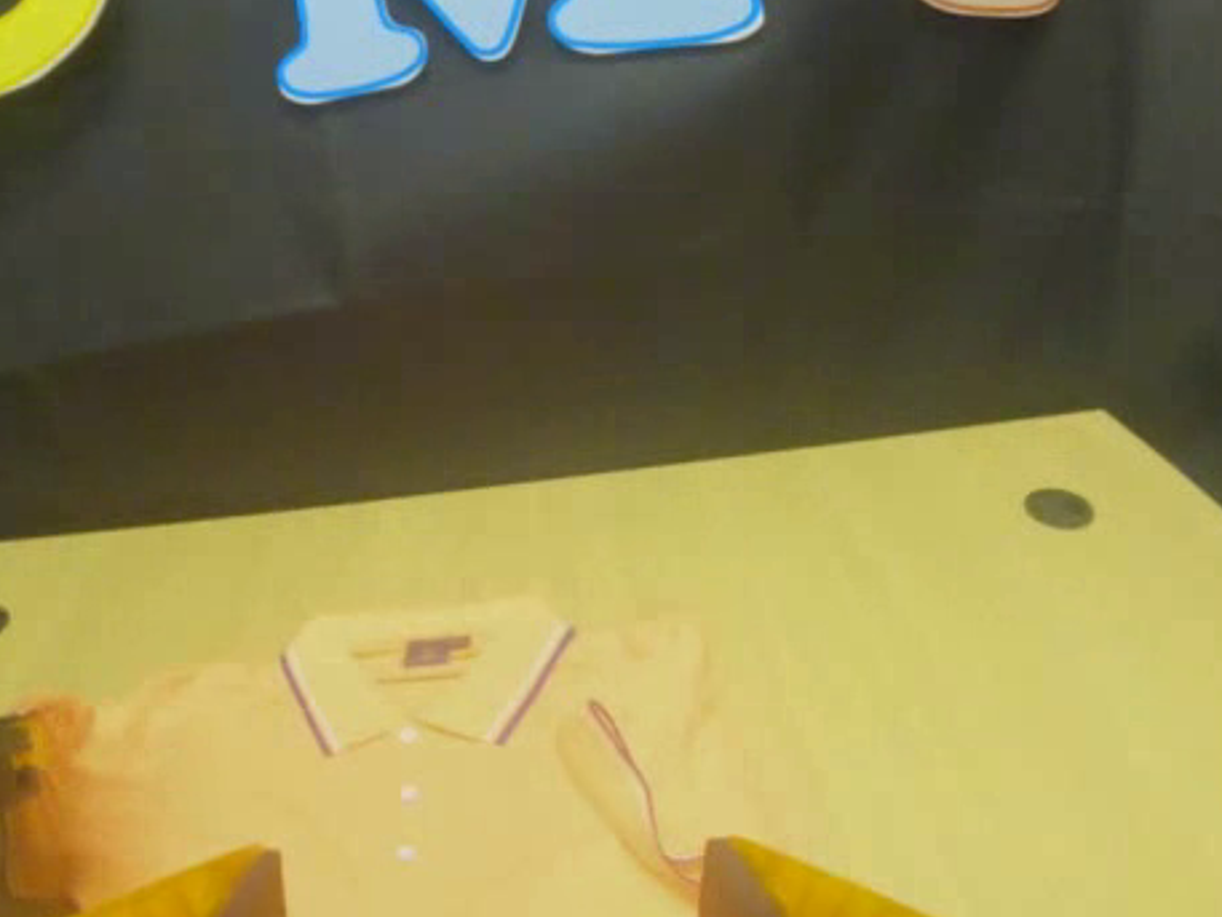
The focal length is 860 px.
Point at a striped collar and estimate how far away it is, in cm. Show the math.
Position in the image: (479, 648)
Edges: (291, 690), (552, 666)
Apparent size = √((552 - 291)² + (690 - 666)²) = 262 px
Real size ≈ 15.2 cm
Depth = focal length × real size / apparent size = 860 × 15.2 / 262 = 49.9 cm
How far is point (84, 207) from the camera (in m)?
0.599
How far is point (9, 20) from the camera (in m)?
0.515
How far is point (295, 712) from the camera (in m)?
0.465
